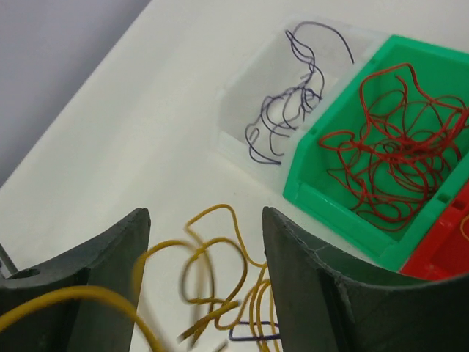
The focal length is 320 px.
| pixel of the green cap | Not in the image. |
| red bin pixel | x=455, y=254 |
